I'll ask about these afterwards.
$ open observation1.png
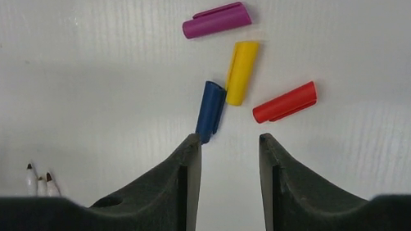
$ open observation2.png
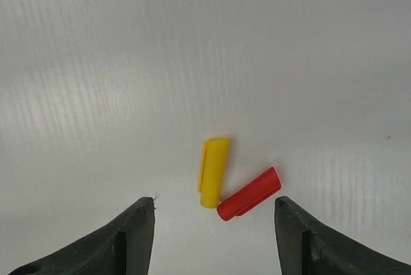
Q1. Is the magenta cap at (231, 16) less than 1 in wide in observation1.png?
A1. yes

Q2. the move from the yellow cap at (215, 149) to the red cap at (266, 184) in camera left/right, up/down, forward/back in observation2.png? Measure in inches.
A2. right: 1.1, down: 0.8, forward: 0.2

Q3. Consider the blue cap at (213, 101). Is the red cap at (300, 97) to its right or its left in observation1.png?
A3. right

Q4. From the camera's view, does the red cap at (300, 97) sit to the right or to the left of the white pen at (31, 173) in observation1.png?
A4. right

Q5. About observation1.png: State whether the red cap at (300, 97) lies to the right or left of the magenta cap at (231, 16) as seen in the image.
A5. right

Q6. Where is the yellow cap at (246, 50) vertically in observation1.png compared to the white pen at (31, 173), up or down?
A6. up

